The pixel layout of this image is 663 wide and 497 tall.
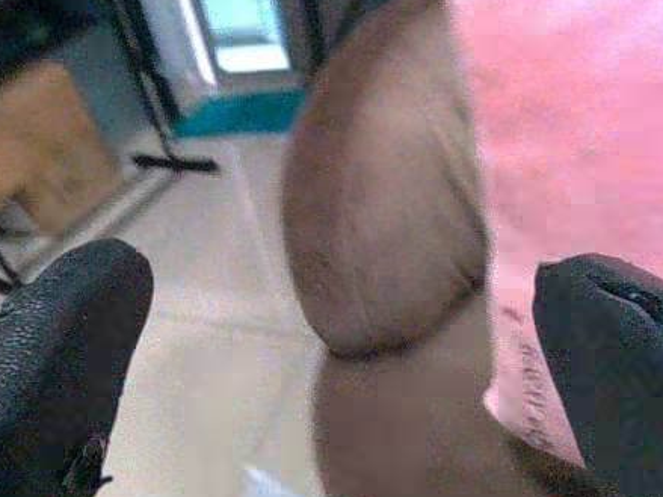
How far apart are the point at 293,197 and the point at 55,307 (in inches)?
22.58

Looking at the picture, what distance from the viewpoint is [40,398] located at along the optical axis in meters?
0.064

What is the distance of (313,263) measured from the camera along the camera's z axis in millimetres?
641

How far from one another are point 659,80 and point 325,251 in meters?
0.396

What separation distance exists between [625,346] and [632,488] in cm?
1.8

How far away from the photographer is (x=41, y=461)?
6.5cm

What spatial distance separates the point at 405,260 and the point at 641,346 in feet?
1.921

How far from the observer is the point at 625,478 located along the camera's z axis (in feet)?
0.274

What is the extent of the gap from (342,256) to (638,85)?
0.383 metres

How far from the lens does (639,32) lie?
0.887 feet

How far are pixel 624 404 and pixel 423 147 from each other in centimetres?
60.3

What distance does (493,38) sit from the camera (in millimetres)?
310

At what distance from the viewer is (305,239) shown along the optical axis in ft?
2.088

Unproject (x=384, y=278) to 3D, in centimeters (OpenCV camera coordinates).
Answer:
(5.5, 3.1, 65.2)

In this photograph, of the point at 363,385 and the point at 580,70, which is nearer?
the point at 580,70

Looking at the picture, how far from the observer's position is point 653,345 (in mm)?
76

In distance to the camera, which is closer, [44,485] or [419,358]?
[44,485]

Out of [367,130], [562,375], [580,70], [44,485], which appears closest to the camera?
[44,485]

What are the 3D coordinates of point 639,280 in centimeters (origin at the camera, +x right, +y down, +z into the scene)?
(4.1, 0.4, 8.6)

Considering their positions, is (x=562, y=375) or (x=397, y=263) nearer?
(x=562, y=375)

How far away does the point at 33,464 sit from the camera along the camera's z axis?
6.4cm

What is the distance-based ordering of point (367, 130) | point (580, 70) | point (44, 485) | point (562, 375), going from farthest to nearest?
point (367, 130), point (580, 70), point (562, 375), point (44, 485)

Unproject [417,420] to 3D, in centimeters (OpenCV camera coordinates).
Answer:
(8.5, 16.9, 62.3)
